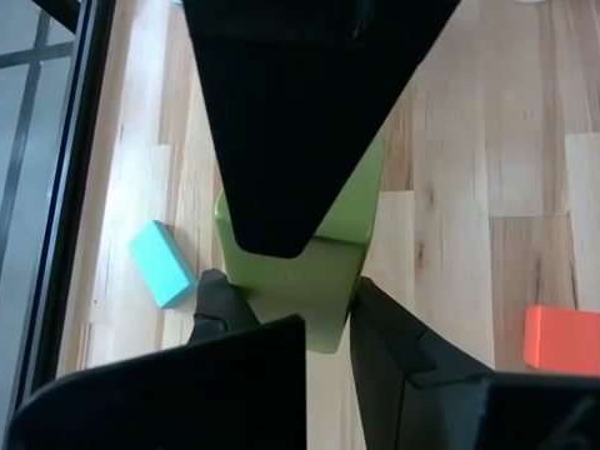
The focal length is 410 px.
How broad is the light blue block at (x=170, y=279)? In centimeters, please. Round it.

Approx. 3 centimeters

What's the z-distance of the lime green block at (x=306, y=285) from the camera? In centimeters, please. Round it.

Approx. 9 centimeters

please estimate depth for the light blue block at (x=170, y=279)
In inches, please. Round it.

Approx. 11 inches

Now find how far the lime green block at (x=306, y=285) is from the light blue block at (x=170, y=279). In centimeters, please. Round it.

Approx. 22 centimeters

